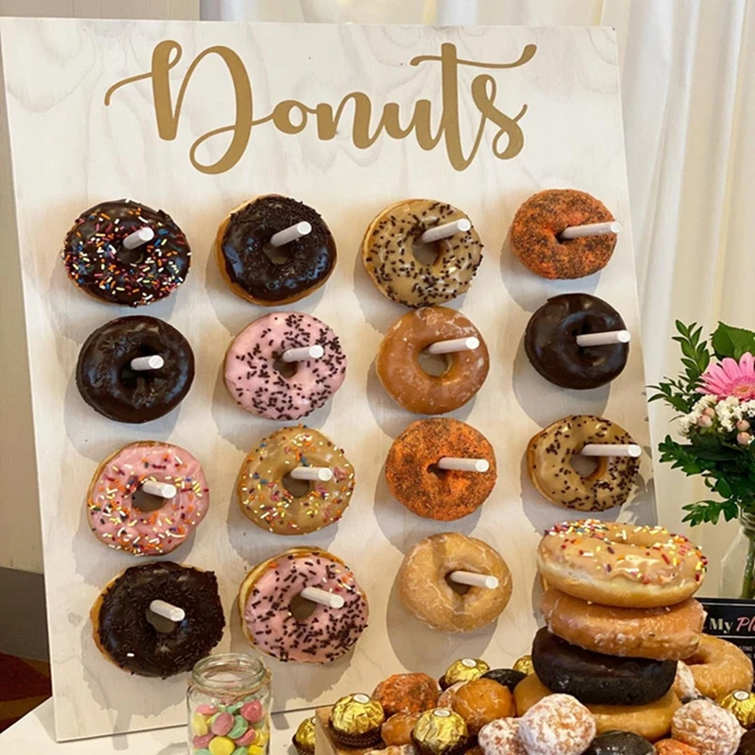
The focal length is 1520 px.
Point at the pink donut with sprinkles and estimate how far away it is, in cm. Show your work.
Pixel: (283, 598)
Endpoints: (239, 597), (368, 617)
Size in pixels = √((368 - 239)² + (617 - 597)²) = 131 px
Real size ≈ 9.2 cm
Distance = focal length · real size / size in pixels = 1520 · 9.2 / 131 = 106.7 cm
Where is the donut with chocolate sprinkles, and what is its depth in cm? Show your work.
Pixel: (404, 262)
Endpoints: (364, 236), (476, 272)
Size in pixels = √((476 - 364)² + (272 - 236)²) = 118 px
Real size ≈ 8.5 cm
Distance = focal length · real size / size in pixels = 1520 · 8.5 / 118 = 109.5 cm
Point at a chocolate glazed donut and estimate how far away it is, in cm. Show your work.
Pixel: (598, 673)
Endpoints: (532, 660), (670, 688)
Size in pixels = √((670 - 532)² + (688 - 660)²) = 141 px
Real size ≈ 8.4 cm
Distance = focal length · real size / size in pixels = 1520 · 8.4 / 141 = 90.6 cm
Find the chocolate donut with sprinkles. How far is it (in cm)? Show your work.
Pixel: (126, 253)
Endpoints: (63, 244), (190, 262)
Size in pixels = √((190 - 63)² + (262 - 244)²) = 128 px
Real size ≈ 8.7 cm
Distance = focal length · real size / size in pixels = 1520 · 8.7 / 128 = 103.3 cm
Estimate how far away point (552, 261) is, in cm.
113.8
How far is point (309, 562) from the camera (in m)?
1.075
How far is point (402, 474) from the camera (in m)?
1.104
